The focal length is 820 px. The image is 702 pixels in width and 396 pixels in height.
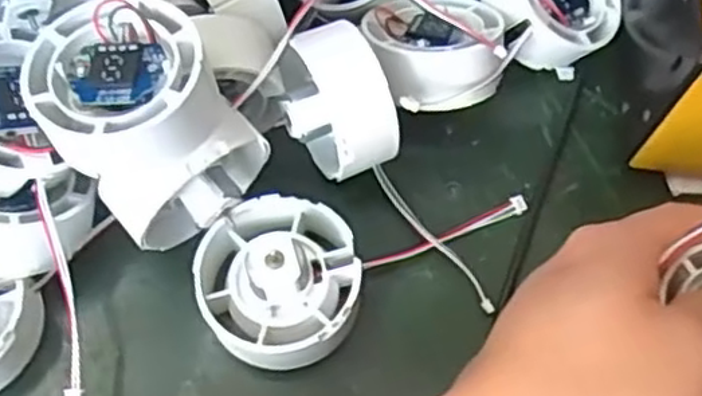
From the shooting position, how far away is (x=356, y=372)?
0.932 feet

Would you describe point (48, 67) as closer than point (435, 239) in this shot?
Yes

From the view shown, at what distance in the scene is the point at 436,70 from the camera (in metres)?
0.295

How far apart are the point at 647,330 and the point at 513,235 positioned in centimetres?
10.3

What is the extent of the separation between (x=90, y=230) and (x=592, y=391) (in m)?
0.185

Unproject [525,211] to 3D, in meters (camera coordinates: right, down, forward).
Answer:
(0.066, 0.005, 0.311)

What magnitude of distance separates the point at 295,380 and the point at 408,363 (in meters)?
0.039

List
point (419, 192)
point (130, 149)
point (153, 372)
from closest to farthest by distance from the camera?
point (130, 149) < point (153, 372) < point (419, 192)

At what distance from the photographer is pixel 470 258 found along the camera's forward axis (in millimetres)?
304

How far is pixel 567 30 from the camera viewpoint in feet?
1.040

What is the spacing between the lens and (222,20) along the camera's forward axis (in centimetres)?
28.2

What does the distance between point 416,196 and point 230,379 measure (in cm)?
9.5

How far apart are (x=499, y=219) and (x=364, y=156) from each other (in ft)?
0.203

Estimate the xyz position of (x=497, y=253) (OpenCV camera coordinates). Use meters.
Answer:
(0.054, 0.020, 0.305)

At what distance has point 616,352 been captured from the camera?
20.4 cm

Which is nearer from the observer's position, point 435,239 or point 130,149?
point 130,149

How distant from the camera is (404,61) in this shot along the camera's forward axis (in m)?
0.294

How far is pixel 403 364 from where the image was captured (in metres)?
0.286

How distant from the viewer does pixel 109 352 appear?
286 millimetres

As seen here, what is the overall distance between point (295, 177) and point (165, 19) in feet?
0.270

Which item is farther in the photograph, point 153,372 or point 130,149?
point 153,372

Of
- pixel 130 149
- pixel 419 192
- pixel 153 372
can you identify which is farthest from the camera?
pixel 419 192

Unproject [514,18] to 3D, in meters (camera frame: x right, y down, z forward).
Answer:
(0.063, -0.069, 0.312)
